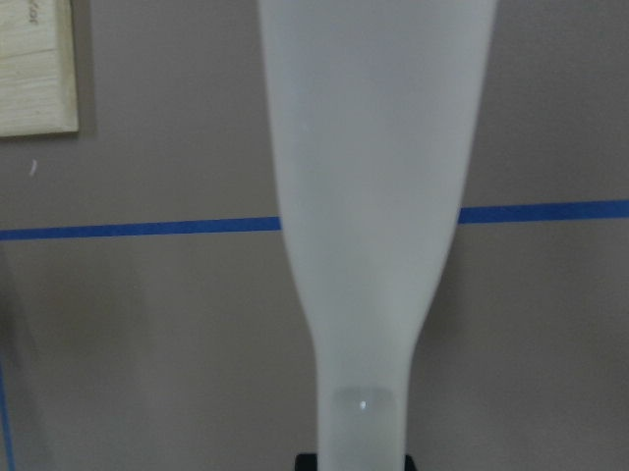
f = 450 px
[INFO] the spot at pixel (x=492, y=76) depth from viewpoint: 262 millimeters
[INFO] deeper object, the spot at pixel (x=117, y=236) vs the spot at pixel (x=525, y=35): The spot at pixel (x=117, y=236)
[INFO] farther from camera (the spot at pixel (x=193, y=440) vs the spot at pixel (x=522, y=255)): The spot at pixel (x=193, y=440)
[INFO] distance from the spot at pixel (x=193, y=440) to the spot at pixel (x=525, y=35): 380 millimeters
